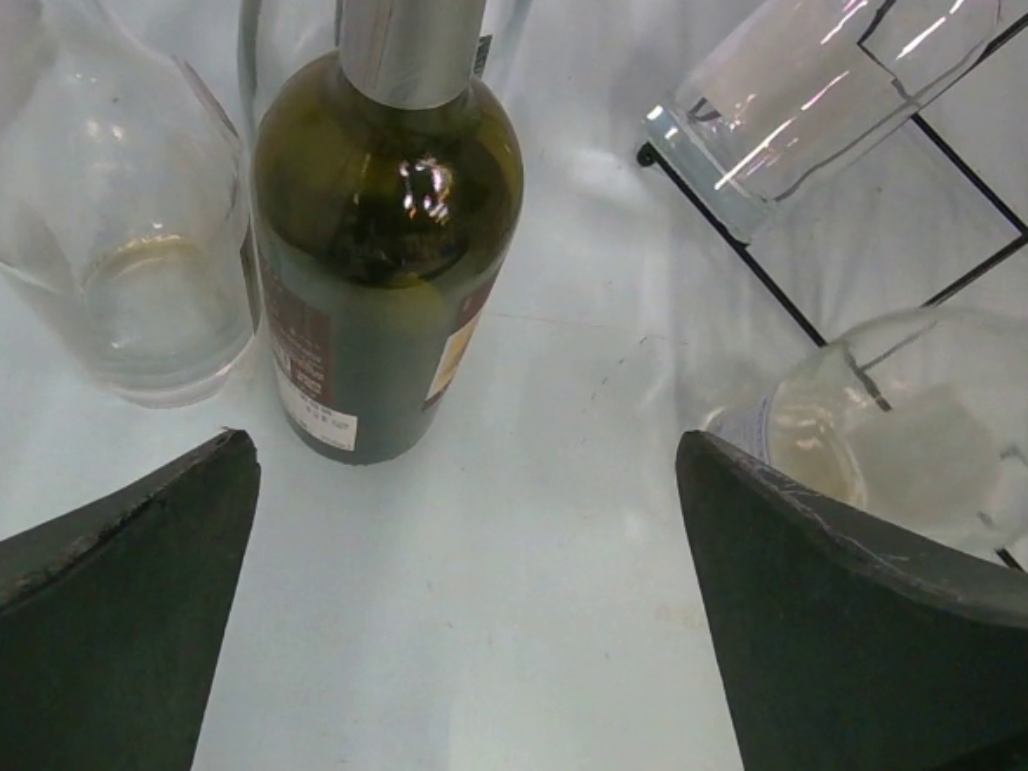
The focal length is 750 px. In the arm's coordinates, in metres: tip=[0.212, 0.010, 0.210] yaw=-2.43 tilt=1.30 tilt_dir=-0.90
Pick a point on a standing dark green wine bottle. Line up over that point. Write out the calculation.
Standing dark green wine bottle: at (381, 232)
Where the gripper would land: (388, 575)
Gap right in the image ≈ -0.017 m
Gap up in the image ≈ 0.055 m
Image right, in the arm's axes = (cos(yaw), sin(yaw)) = (cos(-2.43), sin(-2.43)) = (-0.757, -0.653)
Image up, in the arm's axes = (-sin(yaw), cos(yaw)) = (0.653, -0.757)
Move = gap right × image right + gap up × image up = -0.017 × (-0.757, -0.653) + 0.055 × (0.653, -0.757) = (0.049, -0.031) m
Target = tip + move = (0.212, 0.010) + (0.049, -0.031) = (0.261, -0.021) m
Length of the move = √(0.049² + (-0.031)²) = 0.058 m
Lined up to begin with (within 0.02 m)? 0.058 ≥ 0.02, so no
